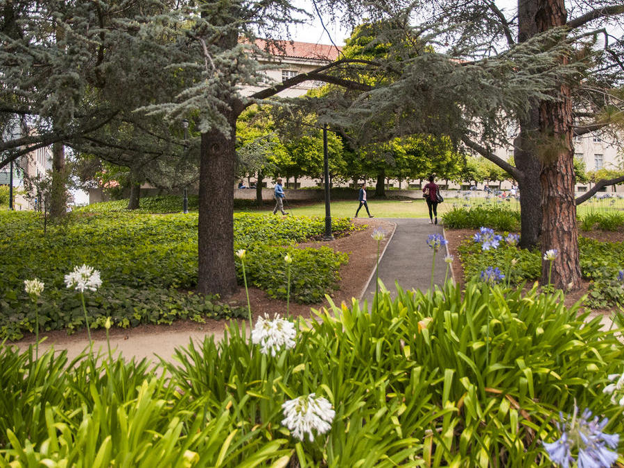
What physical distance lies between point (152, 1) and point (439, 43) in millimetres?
3192

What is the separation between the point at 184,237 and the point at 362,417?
39.4 feet

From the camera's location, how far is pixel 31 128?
9899mm

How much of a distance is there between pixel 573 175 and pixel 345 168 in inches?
1000

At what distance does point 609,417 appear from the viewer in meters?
2.33

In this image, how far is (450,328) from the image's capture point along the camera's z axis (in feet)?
8.83

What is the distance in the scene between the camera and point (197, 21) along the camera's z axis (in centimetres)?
443

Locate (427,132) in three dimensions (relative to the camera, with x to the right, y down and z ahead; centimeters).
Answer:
(150, -132, 619)

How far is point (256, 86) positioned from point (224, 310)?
3300 millimetres

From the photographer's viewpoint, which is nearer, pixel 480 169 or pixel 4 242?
pixel 4 242

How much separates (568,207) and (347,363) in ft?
19.5

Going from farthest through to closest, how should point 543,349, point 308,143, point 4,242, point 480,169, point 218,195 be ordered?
1. point 480,169
2. point 308,143
3. point 4,242
4. point 218,195
5. point 543,349

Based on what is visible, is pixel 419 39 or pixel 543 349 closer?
pixel 543 349

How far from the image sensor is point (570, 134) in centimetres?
722

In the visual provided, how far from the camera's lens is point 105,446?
1.64 meters

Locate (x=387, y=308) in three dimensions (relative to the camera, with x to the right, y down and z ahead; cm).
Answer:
(50, 50, 318)

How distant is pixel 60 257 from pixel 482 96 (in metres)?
8.66

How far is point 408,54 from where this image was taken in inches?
231

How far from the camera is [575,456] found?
2116 mm

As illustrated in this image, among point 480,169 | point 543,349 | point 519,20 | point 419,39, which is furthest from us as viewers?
point 480,169

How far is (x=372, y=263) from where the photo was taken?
34.9 feet

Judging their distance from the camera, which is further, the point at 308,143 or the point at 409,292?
the point at 308,143

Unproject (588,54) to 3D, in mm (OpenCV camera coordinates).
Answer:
(4118, -2674, 7053)
